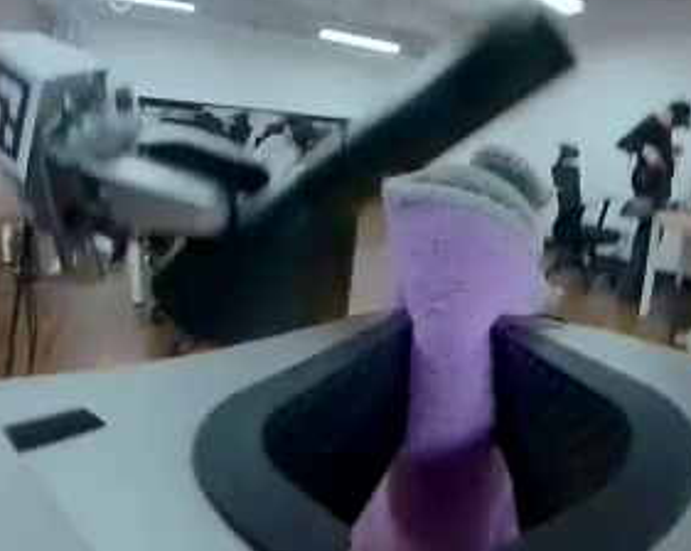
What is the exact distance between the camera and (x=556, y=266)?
3041mm

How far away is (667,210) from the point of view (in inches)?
78.60

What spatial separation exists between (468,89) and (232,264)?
0.15m

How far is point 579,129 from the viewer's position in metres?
2.99

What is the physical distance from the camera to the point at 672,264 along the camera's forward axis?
2533 mm

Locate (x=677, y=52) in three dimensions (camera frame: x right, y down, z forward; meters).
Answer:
(2.753, -1.659, 1.857)

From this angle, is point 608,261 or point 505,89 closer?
point 505,89

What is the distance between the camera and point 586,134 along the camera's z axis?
292.8 cm

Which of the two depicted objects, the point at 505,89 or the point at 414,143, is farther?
the point at 414,143

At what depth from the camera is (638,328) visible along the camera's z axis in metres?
2.06

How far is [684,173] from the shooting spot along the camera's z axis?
217.9 cm

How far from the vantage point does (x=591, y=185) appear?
3.04 meters

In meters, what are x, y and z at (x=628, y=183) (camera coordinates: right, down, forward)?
(2.555, -0.668, 2.681)

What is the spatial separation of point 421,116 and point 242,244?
0.387ft

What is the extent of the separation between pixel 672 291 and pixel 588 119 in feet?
6.04

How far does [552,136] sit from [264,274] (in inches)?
159.53

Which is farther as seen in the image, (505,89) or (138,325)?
(138,325)
